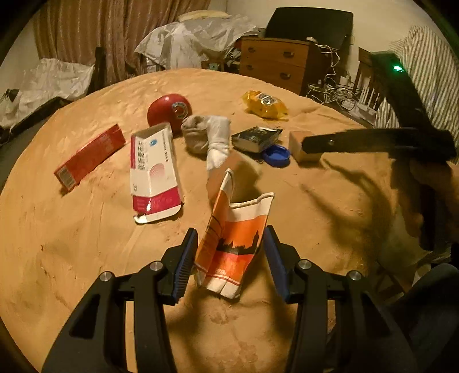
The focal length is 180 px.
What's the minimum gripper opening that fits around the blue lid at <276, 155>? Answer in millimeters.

about 40 millimeters

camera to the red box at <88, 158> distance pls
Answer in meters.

about 0.195 meters

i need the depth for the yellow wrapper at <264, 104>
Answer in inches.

about 12.2 inches

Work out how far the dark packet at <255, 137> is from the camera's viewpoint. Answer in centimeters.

about 22.9 centimeters

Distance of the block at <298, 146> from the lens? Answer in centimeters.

about 22.2 centimeters

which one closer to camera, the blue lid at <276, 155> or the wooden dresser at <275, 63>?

the blue lid

